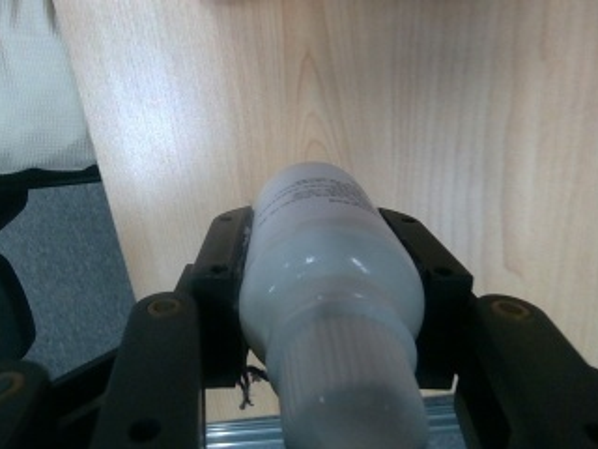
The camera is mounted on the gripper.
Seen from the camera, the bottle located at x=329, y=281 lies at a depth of 6.8cm.
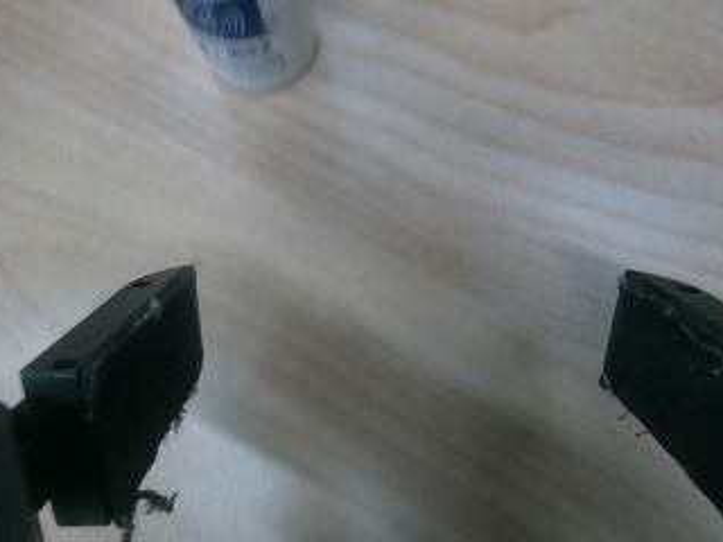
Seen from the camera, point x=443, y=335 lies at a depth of 12.0cm.
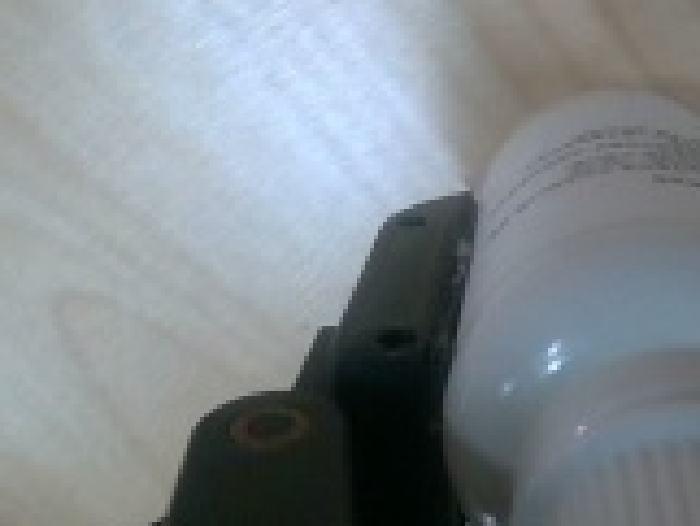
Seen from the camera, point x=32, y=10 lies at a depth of 12.5cm.
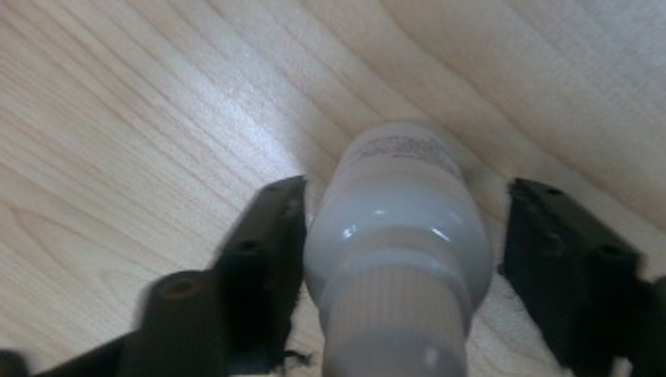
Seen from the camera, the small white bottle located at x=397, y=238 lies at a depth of 6.2cm.
